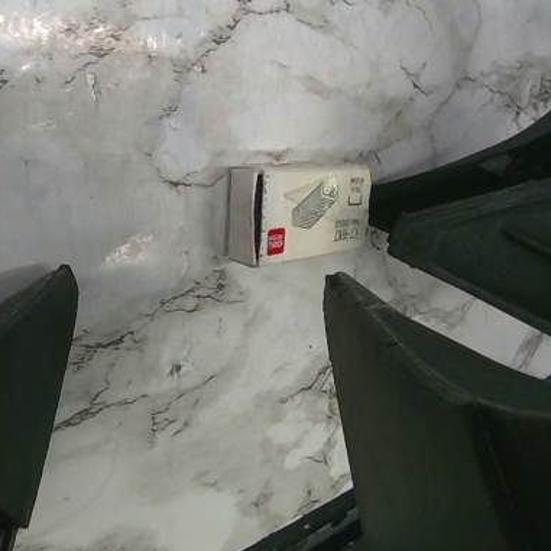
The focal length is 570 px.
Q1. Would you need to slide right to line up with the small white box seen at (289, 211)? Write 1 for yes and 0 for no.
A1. 1

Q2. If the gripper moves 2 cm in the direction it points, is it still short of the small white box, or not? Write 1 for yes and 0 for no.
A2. 1

